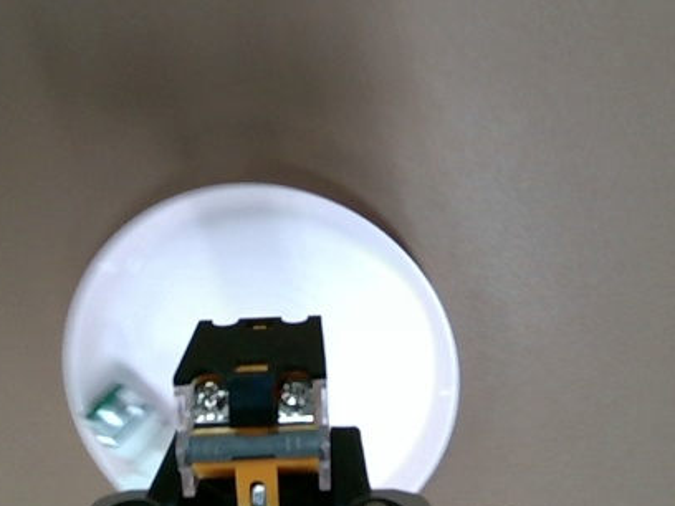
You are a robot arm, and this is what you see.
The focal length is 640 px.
> How far from the camera would you say point (437, 7) is? Use centimeters. Return JSON.
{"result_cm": 27.6}
> From this vantage point, how far off is point (245, 386)? Use centimeters. Return JSON.
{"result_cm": 11.7}
> Distance of point (407, 301) from camera < 43 centimeters? Return JSON.
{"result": true}
> Distance from camera to point (235, 440): does it exceed 5 centimeters? Return JSON.
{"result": true}
